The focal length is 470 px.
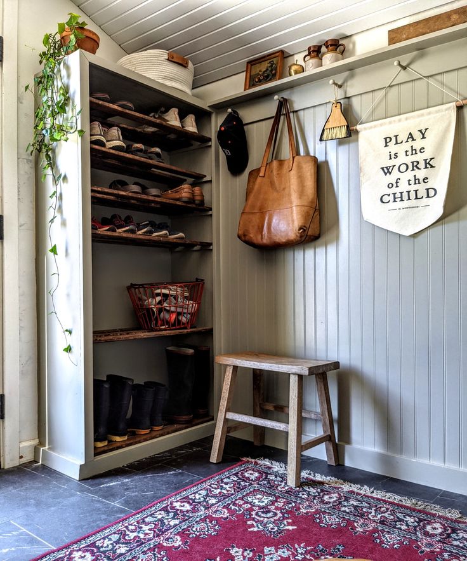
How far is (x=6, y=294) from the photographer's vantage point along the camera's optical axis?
2.46 m

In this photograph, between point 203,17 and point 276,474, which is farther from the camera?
point 203,17

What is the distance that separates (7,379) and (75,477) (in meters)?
0.63

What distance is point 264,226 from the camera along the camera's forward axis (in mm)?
2607

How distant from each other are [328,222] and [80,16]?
196 centimetres

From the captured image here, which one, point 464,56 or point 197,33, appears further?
point 197,33

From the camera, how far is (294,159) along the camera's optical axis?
2.55 m

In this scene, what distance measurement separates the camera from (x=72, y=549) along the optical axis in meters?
1.64

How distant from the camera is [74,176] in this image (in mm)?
2316

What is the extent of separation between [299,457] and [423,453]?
1.94ft

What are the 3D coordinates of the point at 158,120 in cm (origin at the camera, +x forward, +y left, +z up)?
(268, 42, 91)

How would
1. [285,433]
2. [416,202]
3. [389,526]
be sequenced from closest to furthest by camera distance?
[389,526] → [416,202] → [285,433]

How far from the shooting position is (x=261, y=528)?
1.77 m

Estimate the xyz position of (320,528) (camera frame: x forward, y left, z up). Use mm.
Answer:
(1768, -327, -928)

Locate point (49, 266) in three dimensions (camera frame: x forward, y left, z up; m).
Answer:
(2.49, 0.97, 0.07)

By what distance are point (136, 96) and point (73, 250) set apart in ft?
3.46

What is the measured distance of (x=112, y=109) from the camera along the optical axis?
8.09ft

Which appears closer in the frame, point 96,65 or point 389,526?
point 389,526

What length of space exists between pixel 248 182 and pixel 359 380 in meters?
1.28

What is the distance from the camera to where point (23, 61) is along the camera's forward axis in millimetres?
2545

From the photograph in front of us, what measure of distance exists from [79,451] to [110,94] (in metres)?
1.96

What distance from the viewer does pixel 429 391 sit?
7.20ft

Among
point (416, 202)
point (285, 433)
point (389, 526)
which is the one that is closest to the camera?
point (389, 526)
